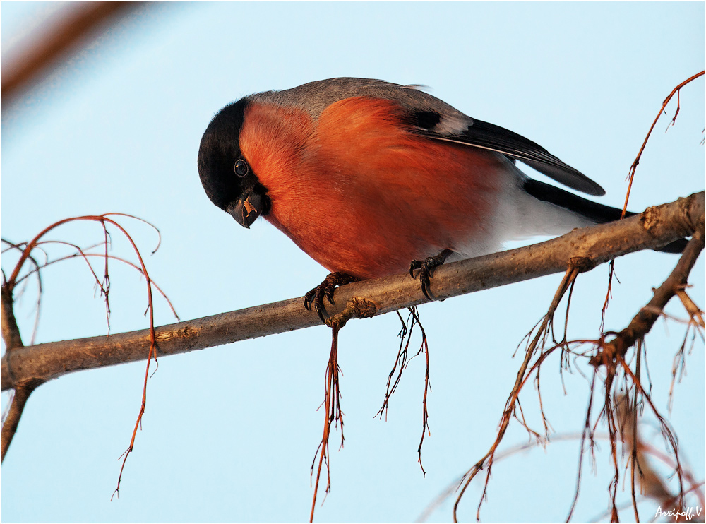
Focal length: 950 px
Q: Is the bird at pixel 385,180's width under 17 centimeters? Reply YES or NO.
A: YES
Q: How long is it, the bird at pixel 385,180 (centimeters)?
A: 14 centimeters end to end.
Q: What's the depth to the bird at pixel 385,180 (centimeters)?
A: It's roughly 27 centimeters from the lens.
